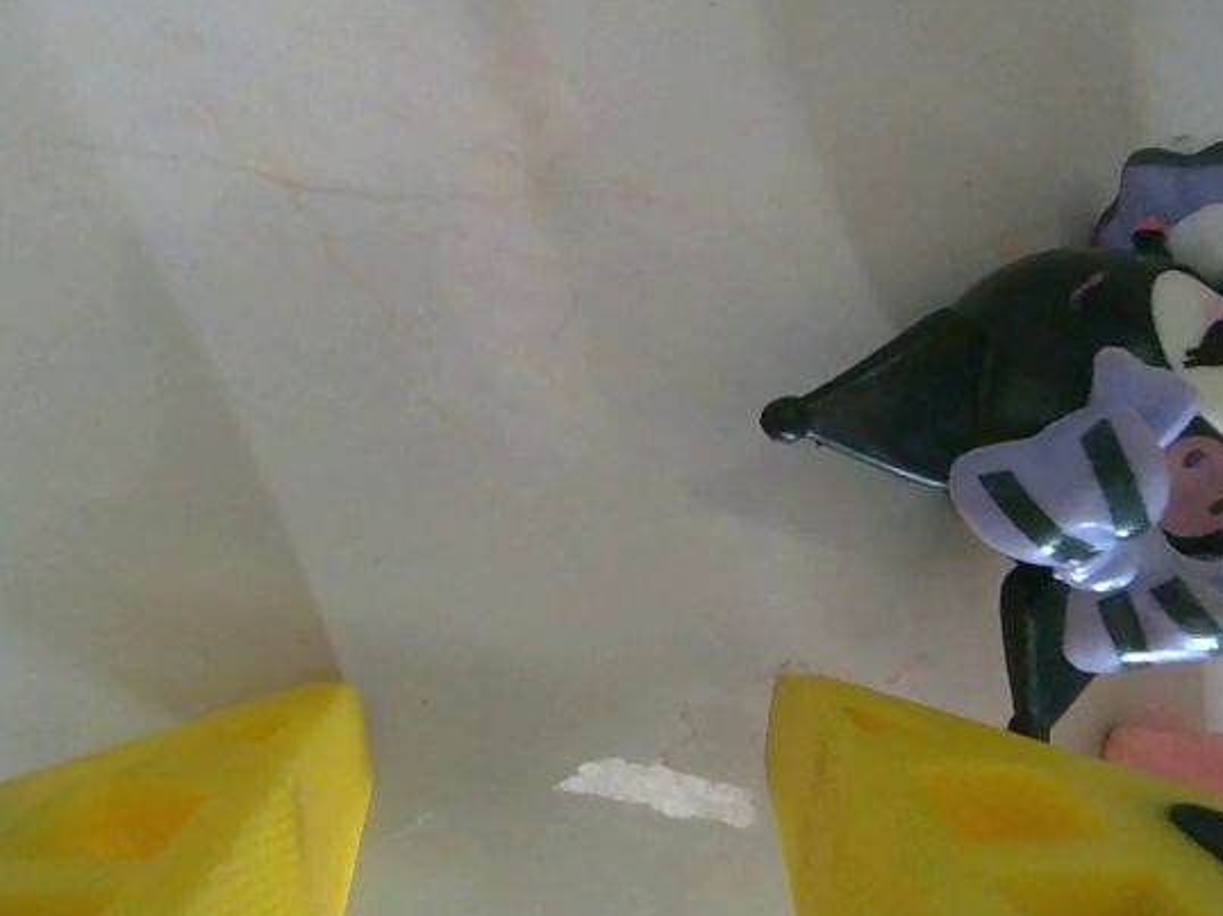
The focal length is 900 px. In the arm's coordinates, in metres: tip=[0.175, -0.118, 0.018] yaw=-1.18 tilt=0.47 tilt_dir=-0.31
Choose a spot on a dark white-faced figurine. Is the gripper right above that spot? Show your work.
Dark white-faced figurine: pixel (1001, 376)
Going straight down, the gripper lands at: (545, 699)
Gap right in the picture ≈ 0.040 m
Gap up in the picture ≈ 0.036 m
Picture right, in the arm's axes = (cos(yaw), sin(yaw)) = (cos(-1.18), sin(-1.18)) = (0.381, -0.925)
Picture up, in the arm's axes = (-sin(yaw), cos(yaw)) = (0.925, 0.381)
Move = gap right × picture right + gap up × picture up = 0.040 × (0.381, -0.925) + 0.036 × (0.925, 0.381) = (0.049, -0.023) m
Target = tip + move = (0.175, -0.118) + (0.049, -0.023) = (0.224, -0.141) m
Distance to move = √(0.049² + (-0.023)²) = 0.054 m
Lined up (within 0.02 m)? 0.054 ≥ 0.02, so no
